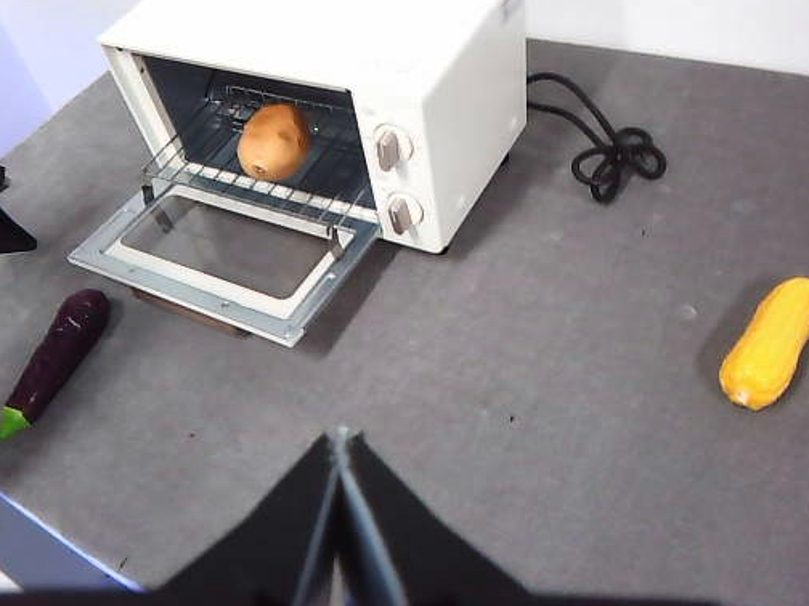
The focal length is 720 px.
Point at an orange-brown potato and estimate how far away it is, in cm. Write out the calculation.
Pixel: (273, 140)
Edge pixels: (272, 103), (272, 181)
Size in the image = 181 - 103 = 78 px
Actual size ≈ 7.4 cm
Depth = focal length * actual size / size in the image = 720 * 7.4 / 78 = 68.3 cm
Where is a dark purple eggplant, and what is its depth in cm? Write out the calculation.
Pixel: (55, 359)
Edge pixels: (14, 436), (98, 290)
Size in the image = sqrt((98 - 14)^2 + (436 - 290)^2) = 168 px
Actual size ≈ 16.0 cm
Depth = focal length * actual size / size in the image = 720 * 16.0 / 168 = 68.6 cm
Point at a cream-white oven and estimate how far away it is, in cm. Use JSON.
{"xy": [349, 28], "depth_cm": 63.0}
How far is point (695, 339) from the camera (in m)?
0.609
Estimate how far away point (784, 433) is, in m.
0.545
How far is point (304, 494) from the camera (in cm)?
10.3
